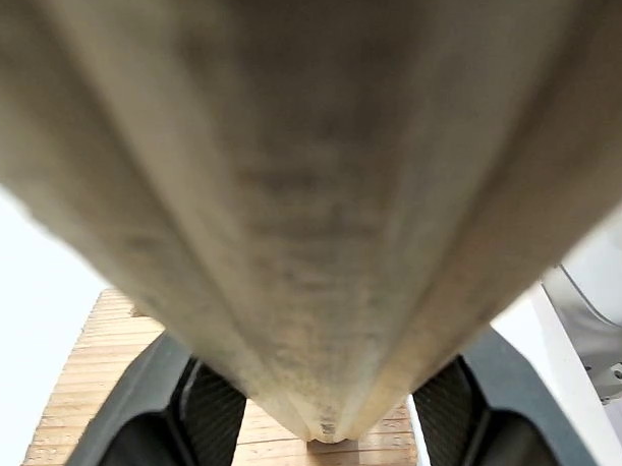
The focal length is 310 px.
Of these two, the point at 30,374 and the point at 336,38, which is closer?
the point at 336,38

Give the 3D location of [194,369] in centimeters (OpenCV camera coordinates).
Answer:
(-2.3, 2.7, 5.9)

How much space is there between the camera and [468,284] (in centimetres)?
4.4

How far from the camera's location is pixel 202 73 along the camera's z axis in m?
0.030

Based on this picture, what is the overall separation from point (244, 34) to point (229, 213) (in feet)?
0.059

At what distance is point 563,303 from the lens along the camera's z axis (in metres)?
0.258

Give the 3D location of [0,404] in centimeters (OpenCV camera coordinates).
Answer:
(-21.6, 11.9, 20.9)

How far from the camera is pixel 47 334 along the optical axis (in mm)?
246

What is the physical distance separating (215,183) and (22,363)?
300 mm

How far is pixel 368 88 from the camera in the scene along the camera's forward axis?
1.15 inches

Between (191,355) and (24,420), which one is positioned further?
(24,420)

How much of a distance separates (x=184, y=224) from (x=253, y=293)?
0.047 ft

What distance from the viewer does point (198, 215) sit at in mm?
38

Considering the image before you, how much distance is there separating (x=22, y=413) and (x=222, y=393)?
0.240 meters

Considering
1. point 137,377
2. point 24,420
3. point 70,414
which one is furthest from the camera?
point 24,420

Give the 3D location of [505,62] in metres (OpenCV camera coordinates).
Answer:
(0.018, -0.015, 0.028)

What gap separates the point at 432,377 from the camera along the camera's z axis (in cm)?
6.6

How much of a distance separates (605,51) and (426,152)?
1.8 cm

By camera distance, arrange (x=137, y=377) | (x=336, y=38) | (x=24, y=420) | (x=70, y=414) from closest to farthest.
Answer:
(x=336, y=38) → (x=137, y=377) → (x=70, y=414) → (x=24, y=420)

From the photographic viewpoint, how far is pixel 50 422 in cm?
16.3

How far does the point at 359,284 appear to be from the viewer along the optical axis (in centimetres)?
4.4

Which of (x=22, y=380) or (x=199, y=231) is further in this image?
(x=22, y=380)
